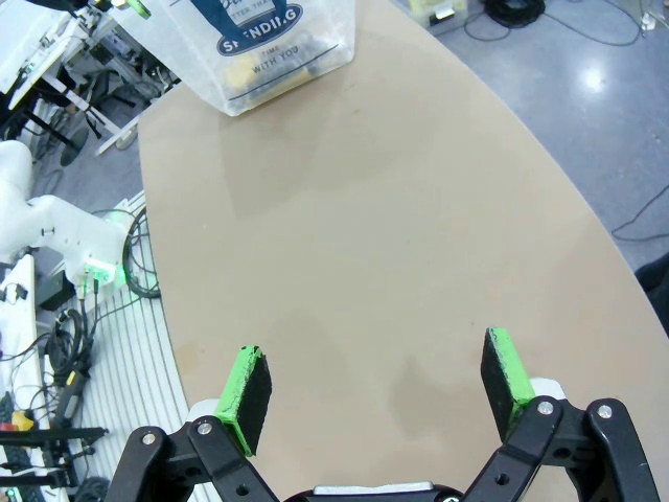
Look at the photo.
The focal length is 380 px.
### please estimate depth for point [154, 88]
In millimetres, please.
2047 millimetres

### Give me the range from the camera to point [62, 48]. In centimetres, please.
144.6 centimetres

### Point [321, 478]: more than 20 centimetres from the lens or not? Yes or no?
yes

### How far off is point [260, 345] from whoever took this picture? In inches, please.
18.9 inches

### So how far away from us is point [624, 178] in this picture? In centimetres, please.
119.6 centimetres

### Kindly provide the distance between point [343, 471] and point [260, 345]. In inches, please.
7.5 inches

